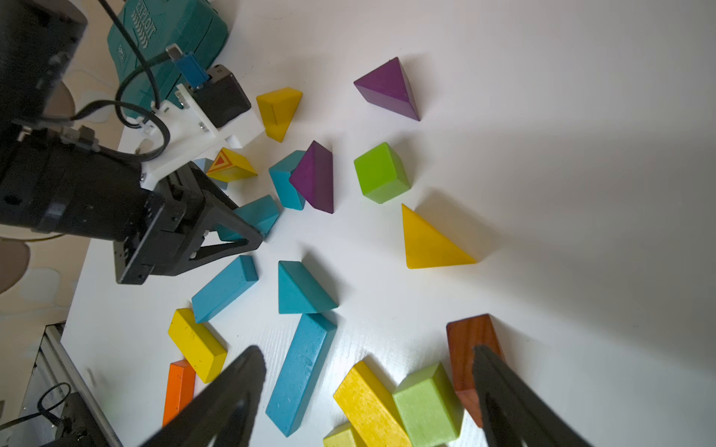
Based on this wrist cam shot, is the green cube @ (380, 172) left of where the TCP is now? Nope.
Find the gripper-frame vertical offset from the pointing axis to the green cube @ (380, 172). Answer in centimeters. Go 3.4 cm up.
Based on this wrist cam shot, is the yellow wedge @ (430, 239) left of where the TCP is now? Nope.
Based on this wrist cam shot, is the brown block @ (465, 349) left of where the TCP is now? Nope.
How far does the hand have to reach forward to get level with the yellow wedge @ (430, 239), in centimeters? I'd say 7.7 cm.
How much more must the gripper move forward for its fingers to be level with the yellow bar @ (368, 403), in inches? Approximately 1.7 in.
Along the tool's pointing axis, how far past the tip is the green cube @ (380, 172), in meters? 0.116 m more.
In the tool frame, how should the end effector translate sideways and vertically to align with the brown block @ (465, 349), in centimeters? Move 6.2 cm right and 5.0 cm down.
